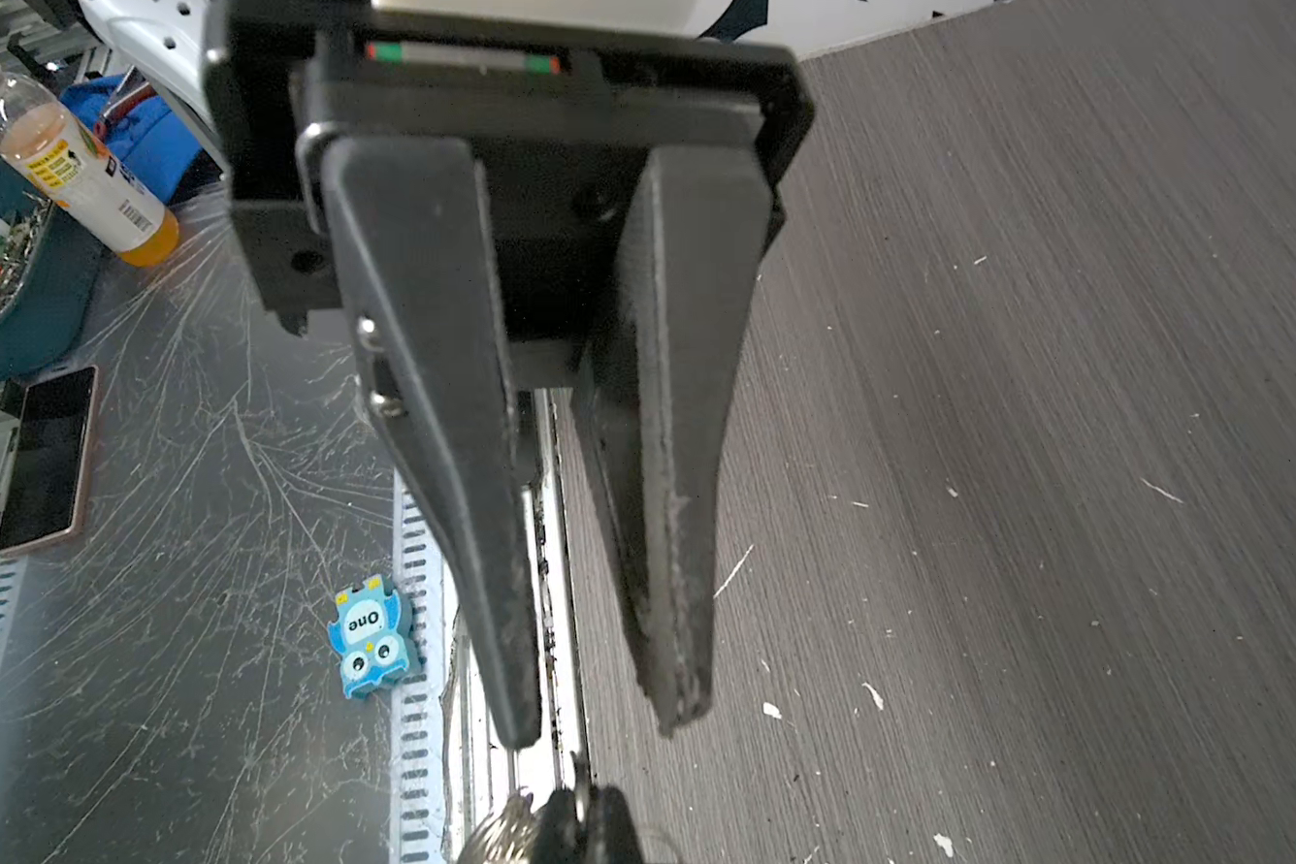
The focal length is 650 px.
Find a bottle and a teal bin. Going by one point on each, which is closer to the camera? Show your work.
Bottle: pixel (21, 119), depth ≈ 54.0 cm
Teal bin: pixel (28, 334), depth ≈ 59.4 cm
Comparison: 54.0 < 59.4
Closer to the camera: bottle
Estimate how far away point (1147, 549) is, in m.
0.387
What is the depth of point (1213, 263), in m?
0.448
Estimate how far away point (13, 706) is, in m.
0.495
